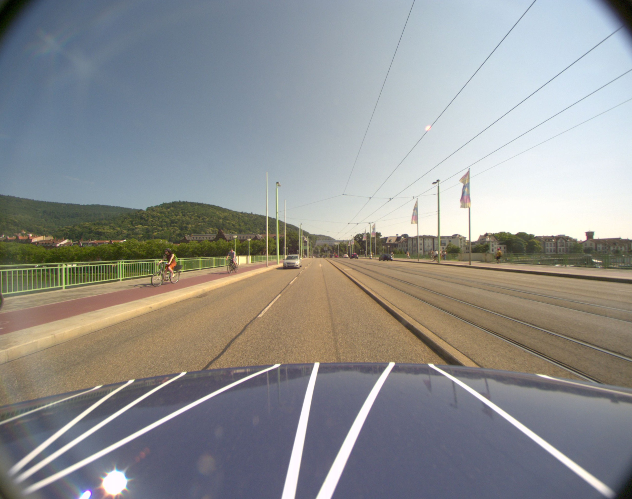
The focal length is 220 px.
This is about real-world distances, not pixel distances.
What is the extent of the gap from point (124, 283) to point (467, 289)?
53.6ft

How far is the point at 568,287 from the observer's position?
10162 mm

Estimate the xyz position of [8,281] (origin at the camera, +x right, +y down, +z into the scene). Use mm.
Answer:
(-9903, 954, 7110)

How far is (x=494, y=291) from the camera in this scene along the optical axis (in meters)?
8.72

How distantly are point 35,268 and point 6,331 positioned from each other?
501 cm

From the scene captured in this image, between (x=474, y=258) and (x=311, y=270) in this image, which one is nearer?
(x=311, y=270)

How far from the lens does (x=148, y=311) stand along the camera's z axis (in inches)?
244

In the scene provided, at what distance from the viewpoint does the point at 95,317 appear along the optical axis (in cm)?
552

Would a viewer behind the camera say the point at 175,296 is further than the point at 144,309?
Yes

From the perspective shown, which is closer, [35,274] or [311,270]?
[35,274]

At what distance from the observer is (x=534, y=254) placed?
2073 cm

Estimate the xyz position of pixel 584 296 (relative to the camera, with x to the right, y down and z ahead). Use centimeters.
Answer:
(955, 160, 794)

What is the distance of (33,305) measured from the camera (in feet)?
21.8

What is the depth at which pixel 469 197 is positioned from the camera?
22.6 m

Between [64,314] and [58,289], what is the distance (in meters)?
4.42

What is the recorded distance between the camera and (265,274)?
57.8ft

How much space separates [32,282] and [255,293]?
7.54 m

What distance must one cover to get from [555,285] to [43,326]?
18388 mm

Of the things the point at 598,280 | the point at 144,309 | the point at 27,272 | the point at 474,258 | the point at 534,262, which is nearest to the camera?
the point at 144,309

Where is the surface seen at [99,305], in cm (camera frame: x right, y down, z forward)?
(-650, 161, 664)

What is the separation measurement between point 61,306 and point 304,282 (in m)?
9.03

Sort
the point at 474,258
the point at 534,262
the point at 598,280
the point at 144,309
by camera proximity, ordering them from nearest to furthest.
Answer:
the point at 144,309
the point at 598,280
the point at 534,262
the point at 474,258

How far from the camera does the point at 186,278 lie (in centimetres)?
1376
